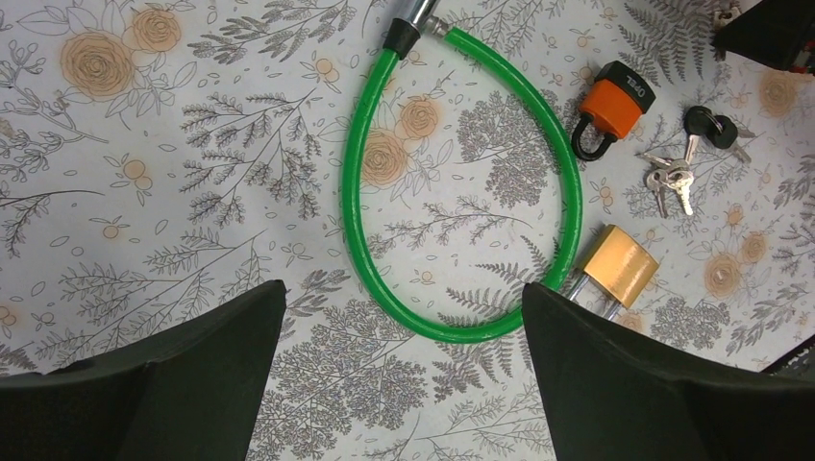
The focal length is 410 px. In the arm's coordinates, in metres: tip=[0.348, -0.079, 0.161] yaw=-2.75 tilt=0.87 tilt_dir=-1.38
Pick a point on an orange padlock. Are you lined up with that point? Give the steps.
Orange padlock: pixel (621, 98)
Spot straight below the gripper: (358, 257)
Gap right in the image ≈ 0.193 m
Gap up in the image ≈ 0.117 m
Image right, in the arm's axes = (cos(yaw), sin(yaw)) = (cos(-2.75), sin(-2.75)) = (-0.924, -0.382)
Image up, in the arm's axes = (-sin(yaw), cos(yaw)) = (0.382, -0.924)
Move = gap right × image right + gap up × image up = 0.193 × (-0.924, -0.382) + 0.117 × (0.382, -0.924) = (-0.134, -0.182) m
New position = tip + move = (0.348, -0.079) + (-0.134, -0.182) = (0.214, -0.261) m
Distance to move = √((-0.134)² + (-0.182)²) = 0.226 m
Lined up (within 0.02 m)? 0.226 ≥ 0.02, so no
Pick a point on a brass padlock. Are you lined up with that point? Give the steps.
Brass padlock: pixel (621, 266)
Spot straight below the gripper: (358, 257)
Gap right in the image ≈ 0.206 m
Gap up in the image ≈ -0.010 m
Image right, in the arm's axes = (cos(yaw), sin(yaw)) = (cos(-2.75), sin(-2.75)) = (-0.924, -0.382)
Image up, in the arm's axes = (-sin(yaw), cos(yaw)) = (0.382, -0.924)
Move = gap right × image right + gap up × image up = 0.206 × (-0.924, -0.382) + (-0.010) × (0.382, -0.924) = (-0.194, -0.069) m
New position = tip + move = (0.348, -0.079) + (-0.194, -0.069) = (0.154, -0.148) m
Distance to move = √((-0.194)² + (-0.069)²) = 0.206 m
Lined up (within 0.02 m)? 0.206 ≥ 0.02, so no
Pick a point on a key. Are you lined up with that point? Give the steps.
Key: pixel (657, 177)
Spot straight below the gripper: (358, 257)
Gap right in the image ≈ 0.249 m
Gap up in the image ≈ 0.063 m
Image right, in the arm's axes = (cos(yaw), sin(yaw)) = (cos(-2.75), sin(-2.75)) = (-0.924, -0.382)
Image up, in the arm's axes = (-sin(yaw), cos(yaw)) = (0.382, -0.924)
Move = gap right × image right + gap up × image up = 0.249 × (-0.924, -0.382) + 0.063 × (0.382, -0.924) = (-0.206, -0.153) m
New position = tip + move = (0.348, -0.079) + (-0.206, -0.153) = (0.142, -0.232) m
Distance to move = √((-0.206)² + (-0.153)²) = 0.257 m
Lined up (within 0.02 m)? 0.257 ≥ 0.02, so no
